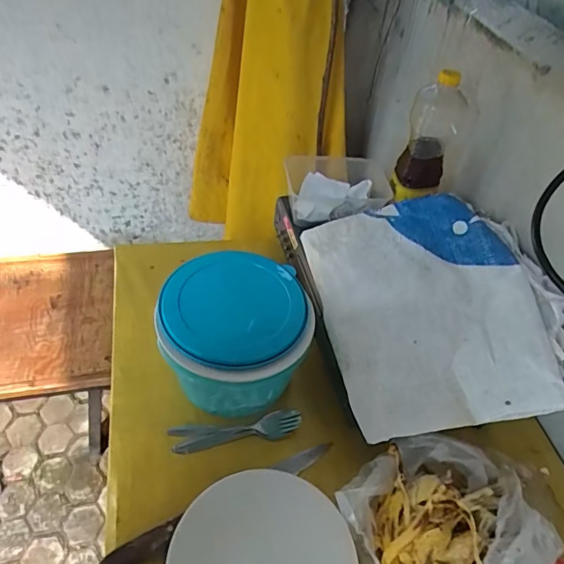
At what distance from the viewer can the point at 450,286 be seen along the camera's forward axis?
0.652 metres

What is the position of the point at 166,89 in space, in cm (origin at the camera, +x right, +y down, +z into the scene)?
(-24.9, -41.4, 102.5)

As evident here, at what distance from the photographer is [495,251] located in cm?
66.9

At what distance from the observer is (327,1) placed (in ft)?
2.762

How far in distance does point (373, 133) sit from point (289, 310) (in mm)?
657

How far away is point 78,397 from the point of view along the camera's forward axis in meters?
1.434

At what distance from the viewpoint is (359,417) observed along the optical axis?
22.68 inches

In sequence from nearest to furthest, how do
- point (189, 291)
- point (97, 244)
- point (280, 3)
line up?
point (189, 291) < point (280, 3) < point (97, 244)

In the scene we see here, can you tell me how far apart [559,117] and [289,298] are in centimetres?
41.2

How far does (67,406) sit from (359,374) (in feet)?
3.727

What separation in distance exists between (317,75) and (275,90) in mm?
88

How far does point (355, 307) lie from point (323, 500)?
0.793 ft

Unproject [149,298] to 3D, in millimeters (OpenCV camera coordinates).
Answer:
(-222, 28, 801)

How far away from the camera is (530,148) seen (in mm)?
666

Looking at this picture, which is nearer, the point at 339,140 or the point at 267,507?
the point at 267,507

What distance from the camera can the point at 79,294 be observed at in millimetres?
1096

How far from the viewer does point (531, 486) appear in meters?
0.623

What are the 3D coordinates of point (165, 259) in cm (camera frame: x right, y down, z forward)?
(-20.1, -3.9, 82.5)

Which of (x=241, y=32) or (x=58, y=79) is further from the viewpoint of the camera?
(x=58, y=79)

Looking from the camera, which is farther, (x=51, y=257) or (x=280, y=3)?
(x=51, y=257)

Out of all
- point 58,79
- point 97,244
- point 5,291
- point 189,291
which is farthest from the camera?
point 97,244

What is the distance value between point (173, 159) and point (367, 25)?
527 mm

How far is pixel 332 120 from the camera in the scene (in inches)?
40.82
